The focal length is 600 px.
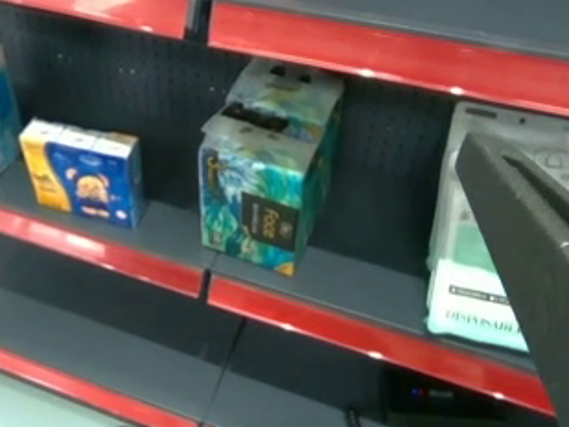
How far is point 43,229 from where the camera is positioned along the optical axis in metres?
0.821

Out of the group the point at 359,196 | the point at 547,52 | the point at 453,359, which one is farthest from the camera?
the point at 359,196

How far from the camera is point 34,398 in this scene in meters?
1.120

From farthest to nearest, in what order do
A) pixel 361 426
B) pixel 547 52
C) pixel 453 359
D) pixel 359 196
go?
pixel 361 426 → pixel 359 196 → pixel 453 359 → pixel 547 52

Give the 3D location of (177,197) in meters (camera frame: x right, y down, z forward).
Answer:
(-0.159, -0.022, 0.883)

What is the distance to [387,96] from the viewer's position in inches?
33.93

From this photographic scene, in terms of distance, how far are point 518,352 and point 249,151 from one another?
395 millimetres

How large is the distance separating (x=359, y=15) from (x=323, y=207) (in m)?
0.402

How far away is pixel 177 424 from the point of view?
3.383 ft

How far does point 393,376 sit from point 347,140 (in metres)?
0.443

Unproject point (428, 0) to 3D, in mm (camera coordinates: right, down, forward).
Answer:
(125, -187, 541)

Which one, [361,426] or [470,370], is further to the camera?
[361,426]

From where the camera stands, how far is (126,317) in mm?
1126

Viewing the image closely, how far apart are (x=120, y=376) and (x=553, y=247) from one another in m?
1.049

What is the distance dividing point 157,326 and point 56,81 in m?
0.489

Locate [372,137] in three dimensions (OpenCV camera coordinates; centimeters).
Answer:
(12.7, -11.3, 90.8)

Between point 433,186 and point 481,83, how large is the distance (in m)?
0.435

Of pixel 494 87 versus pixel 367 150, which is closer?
pixel 494 87

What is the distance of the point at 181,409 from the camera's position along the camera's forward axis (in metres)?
1.029

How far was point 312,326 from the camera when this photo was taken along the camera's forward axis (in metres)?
0.788

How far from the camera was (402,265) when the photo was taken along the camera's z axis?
0.849 meters

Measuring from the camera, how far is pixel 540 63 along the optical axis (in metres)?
0.493
